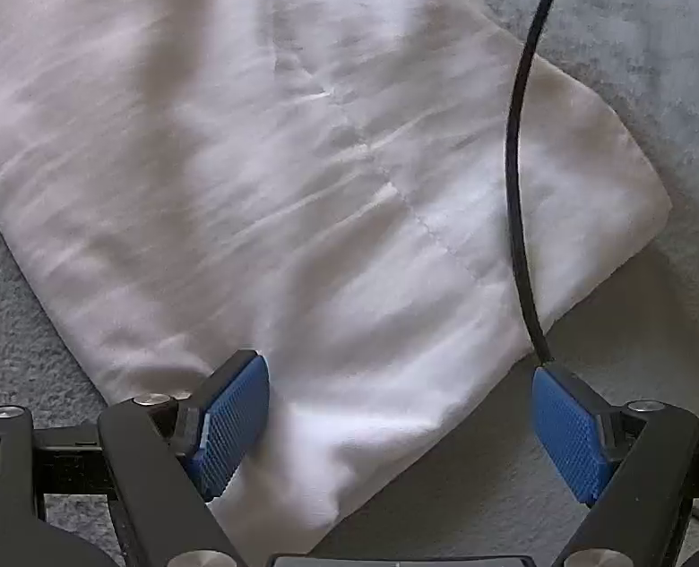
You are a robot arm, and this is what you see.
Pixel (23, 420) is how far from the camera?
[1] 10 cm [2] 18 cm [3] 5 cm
[1] 10 cm
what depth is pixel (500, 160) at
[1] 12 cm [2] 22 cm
[2] 22 cm
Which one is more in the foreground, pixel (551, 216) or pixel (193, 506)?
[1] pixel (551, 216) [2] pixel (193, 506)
[2] pixel (193, 506)
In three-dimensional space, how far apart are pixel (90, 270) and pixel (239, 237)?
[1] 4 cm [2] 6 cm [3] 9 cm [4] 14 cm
[1] 4 cm
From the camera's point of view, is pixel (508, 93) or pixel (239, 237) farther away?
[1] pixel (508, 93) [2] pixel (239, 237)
[1] pixel (508, 93)
